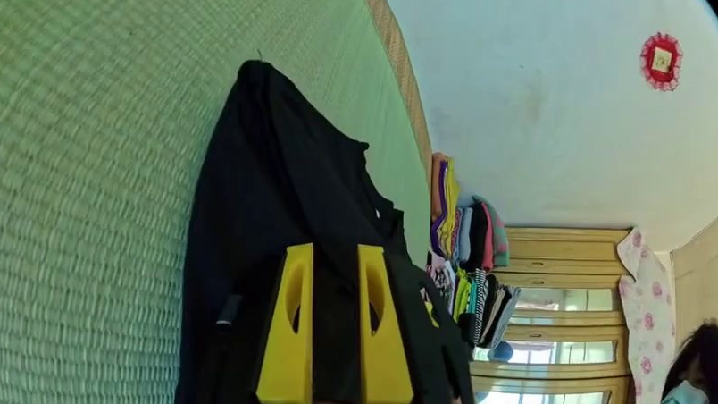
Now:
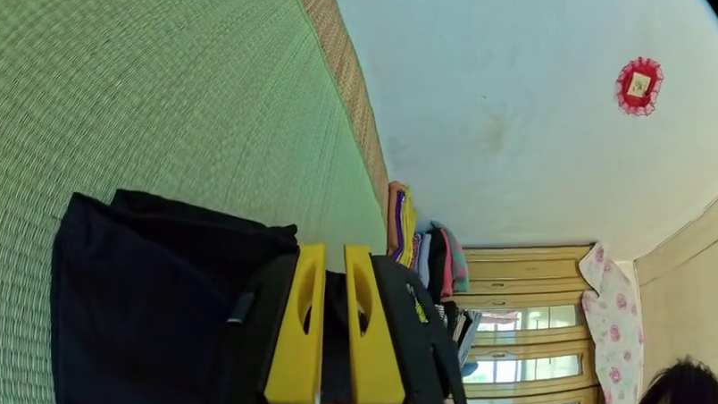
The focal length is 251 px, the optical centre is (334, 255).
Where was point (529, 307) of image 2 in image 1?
[567, 288]
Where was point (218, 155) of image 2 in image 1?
[313, 78]
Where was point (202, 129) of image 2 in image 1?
[303, 57]
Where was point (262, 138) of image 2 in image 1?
[339, 76]
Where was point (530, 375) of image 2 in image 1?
[564, 359]
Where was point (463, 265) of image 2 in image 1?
[503, 241]
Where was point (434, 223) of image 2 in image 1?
[475, 197]
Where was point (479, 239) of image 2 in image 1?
[520, 216]
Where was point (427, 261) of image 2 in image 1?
[468, 234]
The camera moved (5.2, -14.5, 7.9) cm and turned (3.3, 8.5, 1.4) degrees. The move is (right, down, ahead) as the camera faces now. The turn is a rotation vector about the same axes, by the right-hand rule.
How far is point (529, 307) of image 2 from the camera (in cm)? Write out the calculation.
Same point in image 1: (567, 288)
Lens distortion: too large to triangulate
Depth by eye ≈ 215.0 cm
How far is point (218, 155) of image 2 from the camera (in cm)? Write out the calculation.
Same point in image 1: (313, 78)
Lens distortion: too large to triangulate
Depth by eye ≈ 28.6 cm
